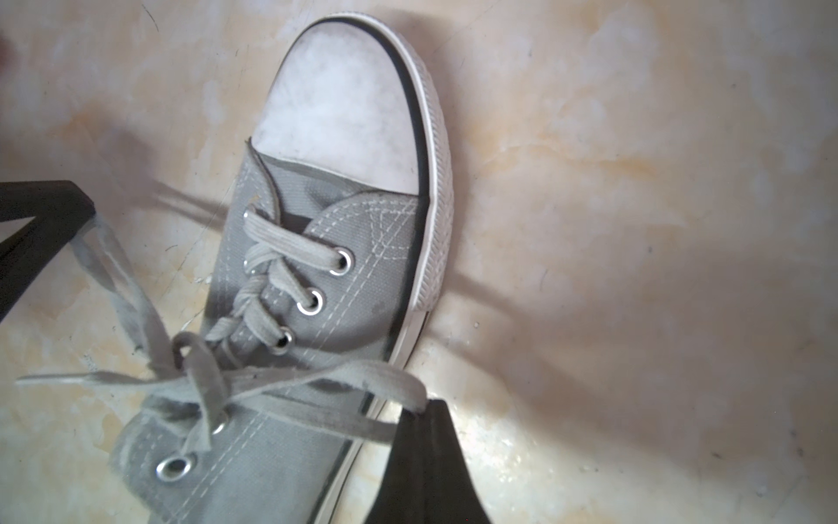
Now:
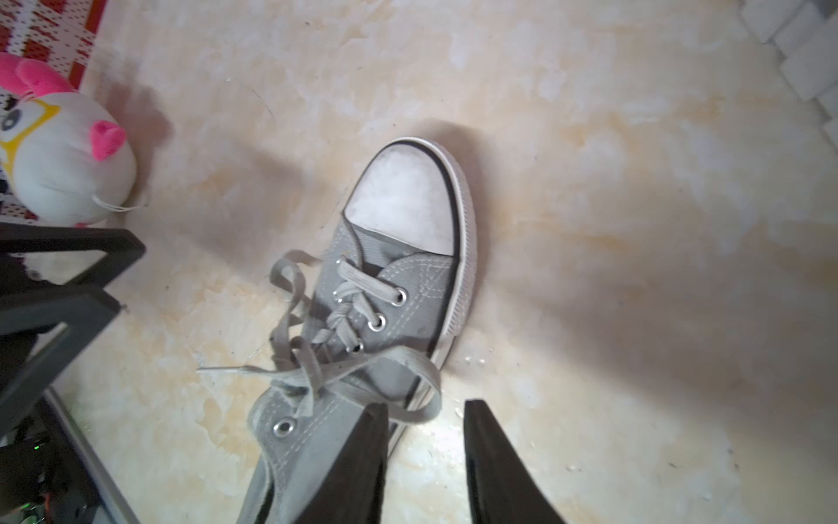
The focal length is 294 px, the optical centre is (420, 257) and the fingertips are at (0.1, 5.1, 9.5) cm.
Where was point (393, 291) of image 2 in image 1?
[330, 254]
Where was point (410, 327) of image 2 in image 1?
[361, 305]
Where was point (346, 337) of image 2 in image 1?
[260, 328]
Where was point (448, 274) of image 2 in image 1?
[413, 224]
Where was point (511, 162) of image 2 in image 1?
[495, 62]
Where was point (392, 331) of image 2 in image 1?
[334, 313]
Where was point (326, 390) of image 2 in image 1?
[239, 406]
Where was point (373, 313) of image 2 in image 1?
[302, 288]
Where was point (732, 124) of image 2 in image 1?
out of view
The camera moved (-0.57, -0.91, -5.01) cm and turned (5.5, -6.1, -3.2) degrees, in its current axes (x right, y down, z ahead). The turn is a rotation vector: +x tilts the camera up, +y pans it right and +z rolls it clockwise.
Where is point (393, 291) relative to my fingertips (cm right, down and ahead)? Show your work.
Same point in image 1: (330, 254)
Lens distortion: small
With the camera's turn undone = (330, 254) rotated by (-5.5, 6.1, 3.2) degrees = (363, 278)
Disparity in x = 363 − 393 = -30 px
Pixels from centre = 363 − 420 = -57 px
Depth = (focal length × move right − pixels from centre × move ahead) ÷ disparity = (294 × (-0.57) − (-57) × (-5.01)) ÷ (-30) = (-167.58 − 285.57) ÷ (-30) = -453.15 ÷ (-30) = 15.1 cm
Right of the camera = (x − centre x) × depth ÷ focal length = (393 − 420) × 15.1 ÷ 294 = -1.4 cm
Down from the camera = (y − centre y) × depth ÷ focal length = (291 − 257) × 15.1 ÷ 294 = 1.7 cm
Offset = (right, down, depth) − fingertips = (-1.4, 1.7, 15.1) − (0.1, 5.1, 9.5) = (-1.5, -3.4, 5.6) cm
Would the fingertips close on that exact spot? no
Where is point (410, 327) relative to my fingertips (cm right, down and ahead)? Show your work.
Same point in image 1: (361, 305)
Lens distortion: small
With the camera's turn undone = (361, 305) rotated by (-5.5, 6.1, 3.2) degrees = (389, 331)
Disparity in x = 389 − 410 = -21 px
Pixels from centre = 389 − 420 = -31 px
Depth = (focal length × move right − pixels from centre × move ahead) ÷ disparity = (294 × (-0.57) − (-31) × (-5.01)) ÷ (-21) = (-167.58 − 155.31) ÷ (-21) = -322.89 ÷ (-21) = 15.4 cm
Right of the camera ≈ -0.5 cm
Down from the camera ≈ 3.4 cm
Offset = (right, down, depth) − fingertips = (-0.5, 3.4, 15.4) − (0.1, 5.1, 9.5) = (-0.6, -1.7, 5.9) cm
Would the fingertips close on that exact spot? no
